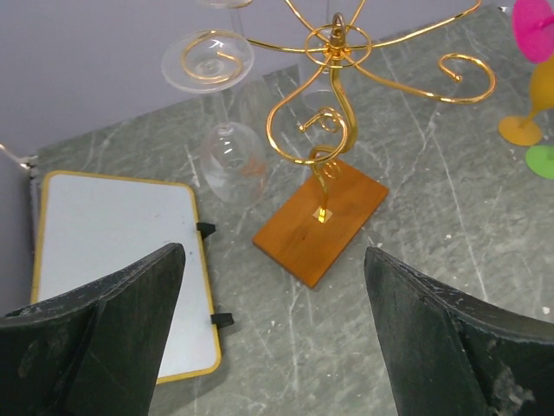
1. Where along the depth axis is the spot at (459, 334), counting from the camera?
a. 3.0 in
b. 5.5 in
a
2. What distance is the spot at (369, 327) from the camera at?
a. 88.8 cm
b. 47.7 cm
b
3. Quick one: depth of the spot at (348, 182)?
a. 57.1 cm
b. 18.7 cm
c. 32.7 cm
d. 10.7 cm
a
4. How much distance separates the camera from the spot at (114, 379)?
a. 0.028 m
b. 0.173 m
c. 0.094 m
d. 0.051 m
c
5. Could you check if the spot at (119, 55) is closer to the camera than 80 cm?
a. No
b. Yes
b
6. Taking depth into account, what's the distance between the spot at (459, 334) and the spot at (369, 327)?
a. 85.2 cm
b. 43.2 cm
b
